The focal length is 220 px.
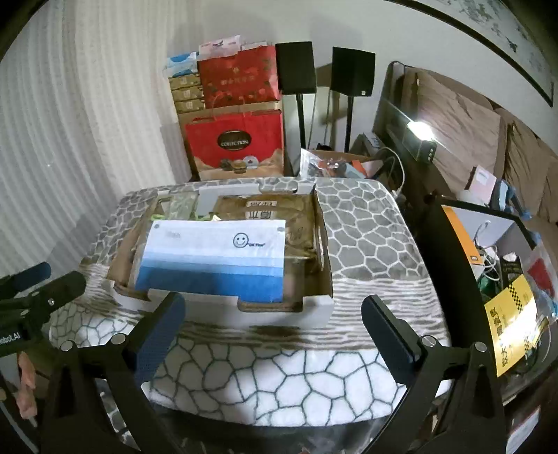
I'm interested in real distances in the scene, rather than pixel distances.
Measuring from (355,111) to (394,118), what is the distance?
219mm

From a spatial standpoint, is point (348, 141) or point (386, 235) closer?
point (386, 235)

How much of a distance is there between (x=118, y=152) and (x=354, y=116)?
1.07 m

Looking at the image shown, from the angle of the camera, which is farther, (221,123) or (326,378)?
(221,123)

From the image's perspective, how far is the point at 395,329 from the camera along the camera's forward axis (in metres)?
0.07

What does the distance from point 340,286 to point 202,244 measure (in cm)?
17.0

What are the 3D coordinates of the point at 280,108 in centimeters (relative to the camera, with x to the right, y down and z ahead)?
(2.4, -45.0, 68.9)

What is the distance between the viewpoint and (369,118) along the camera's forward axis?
95.6 centimetres

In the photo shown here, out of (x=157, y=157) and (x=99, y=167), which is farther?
(x=157, y=157)

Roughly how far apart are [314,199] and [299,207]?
25 mm

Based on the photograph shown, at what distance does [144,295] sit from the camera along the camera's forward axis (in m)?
0.19

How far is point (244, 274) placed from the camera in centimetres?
21.6

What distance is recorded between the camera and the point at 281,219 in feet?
0.82

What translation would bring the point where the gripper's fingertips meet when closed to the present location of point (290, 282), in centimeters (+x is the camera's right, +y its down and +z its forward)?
(1.8, 2.1, 11.4)

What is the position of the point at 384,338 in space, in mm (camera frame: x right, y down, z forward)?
(49, 48, 78)

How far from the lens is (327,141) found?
109.7 cm

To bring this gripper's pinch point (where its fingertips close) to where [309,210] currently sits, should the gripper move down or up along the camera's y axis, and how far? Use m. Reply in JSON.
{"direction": "up", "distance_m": 0.063}

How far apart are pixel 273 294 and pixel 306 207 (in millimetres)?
114

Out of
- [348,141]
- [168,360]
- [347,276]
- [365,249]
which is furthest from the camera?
[348,141]

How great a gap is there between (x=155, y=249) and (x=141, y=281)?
0.04 metres

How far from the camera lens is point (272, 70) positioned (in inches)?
22.65

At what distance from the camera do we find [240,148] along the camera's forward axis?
0.70 m

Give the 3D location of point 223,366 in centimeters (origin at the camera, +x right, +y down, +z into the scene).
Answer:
(-5.0, 13.4, 18.0)

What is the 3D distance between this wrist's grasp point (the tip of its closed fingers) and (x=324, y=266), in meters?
0.09

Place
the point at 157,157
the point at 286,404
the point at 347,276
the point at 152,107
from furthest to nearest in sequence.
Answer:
the point at 157,157 → the point at 152,107 → the point at 347,276 → the point at 286,404

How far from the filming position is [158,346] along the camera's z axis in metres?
0.07

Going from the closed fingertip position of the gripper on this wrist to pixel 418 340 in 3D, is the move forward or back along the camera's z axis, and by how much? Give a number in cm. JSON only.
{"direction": "back", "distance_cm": 6.7}
